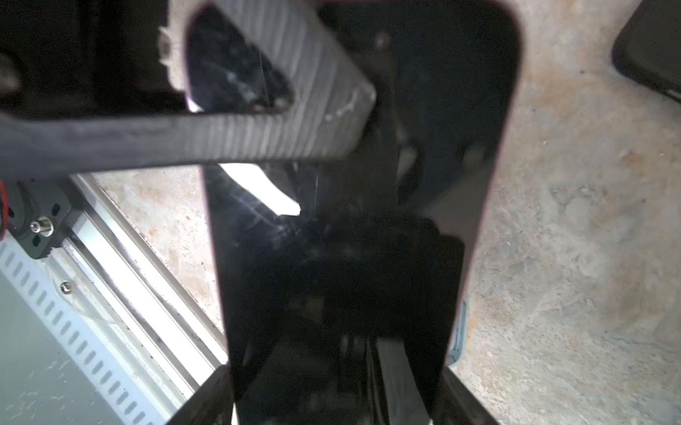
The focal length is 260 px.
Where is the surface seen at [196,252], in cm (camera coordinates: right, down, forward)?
(-11.0, 2.9, 19.0)

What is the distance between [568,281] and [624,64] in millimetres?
105

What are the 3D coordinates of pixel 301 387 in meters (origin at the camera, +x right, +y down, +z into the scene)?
(-0.013, 0.053, 0.079)

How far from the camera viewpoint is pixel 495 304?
16.0 centimetres

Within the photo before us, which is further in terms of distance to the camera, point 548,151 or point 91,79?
point 548,151

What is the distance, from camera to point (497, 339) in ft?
0.53

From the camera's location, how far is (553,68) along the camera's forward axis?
14.8 cm

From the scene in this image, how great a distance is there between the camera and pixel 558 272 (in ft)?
0.51

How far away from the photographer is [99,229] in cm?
20.0

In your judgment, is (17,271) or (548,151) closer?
(548,151)

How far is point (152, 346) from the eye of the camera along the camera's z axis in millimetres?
200

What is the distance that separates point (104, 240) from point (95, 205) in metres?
0.03

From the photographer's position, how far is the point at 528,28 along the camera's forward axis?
148 millimetres

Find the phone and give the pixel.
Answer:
[349, 223]

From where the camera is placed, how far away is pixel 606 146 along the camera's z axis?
14.7cm

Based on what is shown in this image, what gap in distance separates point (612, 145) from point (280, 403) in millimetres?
196

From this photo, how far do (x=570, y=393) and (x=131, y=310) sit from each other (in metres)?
0.32

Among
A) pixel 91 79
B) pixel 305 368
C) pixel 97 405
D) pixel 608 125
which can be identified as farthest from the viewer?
pixel 97 405
